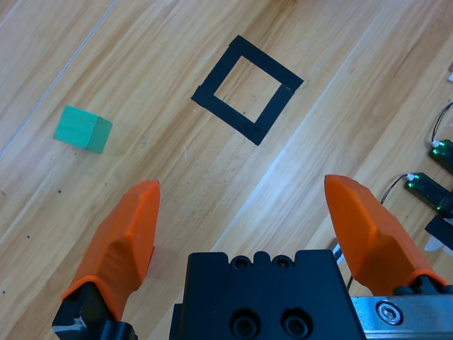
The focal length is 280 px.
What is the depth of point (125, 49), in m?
0.351
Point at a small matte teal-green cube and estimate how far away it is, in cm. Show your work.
Position in the image: (81, 129)
Edges: (77, 146), (90, 112)
Apparent span = sqrt((90 - 77)^2 + (146 - 112)^2) = 36 px
Real span ≈ 4.0 cm
Distance from the camera = focal length * real span / apparent span = 280 * 4.0 / 36 = 31.1 cm
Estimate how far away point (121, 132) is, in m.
0.346
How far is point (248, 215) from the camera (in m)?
0.341
